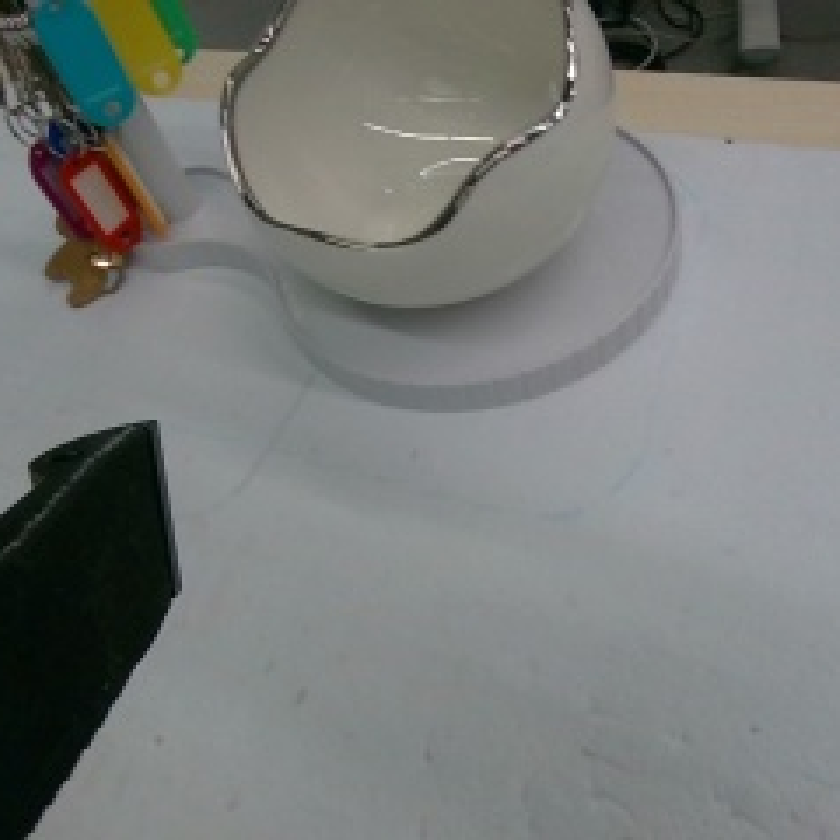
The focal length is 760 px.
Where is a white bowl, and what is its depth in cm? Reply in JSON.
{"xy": [418, 110], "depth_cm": 30.1}
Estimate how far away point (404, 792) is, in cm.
20.6
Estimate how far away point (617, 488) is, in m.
0.247
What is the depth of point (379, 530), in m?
0.254
